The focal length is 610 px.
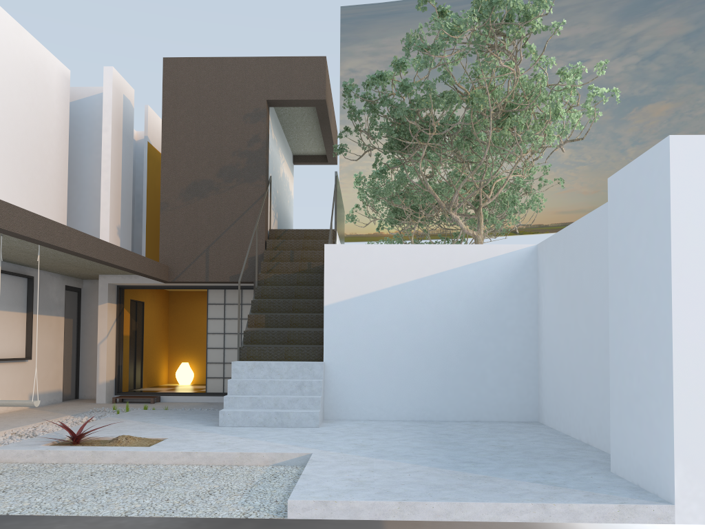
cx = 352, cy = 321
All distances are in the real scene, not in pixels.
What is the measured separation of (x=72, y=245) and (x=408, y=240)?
634 inches

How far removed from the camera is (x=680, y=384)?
3.67 m

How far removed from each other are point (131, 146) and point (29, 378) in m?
4.67

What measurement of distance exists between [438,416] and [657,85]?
1633 centimetres

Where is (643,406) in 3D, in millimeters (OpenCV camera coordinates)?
(1946, 562, 4066)

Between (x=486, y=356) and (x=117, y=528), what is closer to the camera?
(x=117, y=528)

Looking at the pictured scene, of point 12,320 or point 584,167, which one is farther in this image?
point 584,167

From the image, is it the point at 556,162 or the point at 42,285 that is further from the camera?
the point at 556,162

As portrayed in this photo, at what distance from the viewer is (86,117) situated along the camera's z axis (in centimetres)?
1133

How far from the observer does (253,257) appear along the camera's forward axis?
9.99 meters

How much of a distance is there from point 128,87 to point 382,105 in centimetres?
520

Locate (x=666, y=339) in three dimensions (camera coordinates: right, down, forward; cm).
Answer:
(194, 11, 375)

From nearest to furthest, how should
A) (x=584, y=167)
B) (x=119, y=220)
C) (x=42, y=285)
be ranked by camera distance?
1. (x=42, y=285)
2. (x=119, y=220)
3. (x=584, y=167)

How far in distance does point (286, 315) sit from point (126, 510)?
15.9 ft

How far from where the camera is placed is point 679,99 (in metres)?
18.4

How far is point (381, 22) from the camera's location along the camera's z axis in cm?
2246

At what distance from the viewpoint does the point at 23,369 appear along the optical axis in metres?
9.27

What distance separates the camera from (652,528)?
5701 millimetres

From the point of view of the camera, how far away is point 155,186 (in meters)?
12.6

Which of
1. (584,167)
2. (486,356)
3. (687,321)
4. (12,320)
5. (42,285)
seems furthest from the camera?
(584,167)

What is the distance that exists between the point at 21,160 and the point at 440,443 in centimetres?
765

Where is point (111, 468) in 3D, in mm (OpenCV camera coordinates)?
(-2046, 1244, 5155)

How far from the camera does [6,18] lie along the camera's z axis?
8807 mm
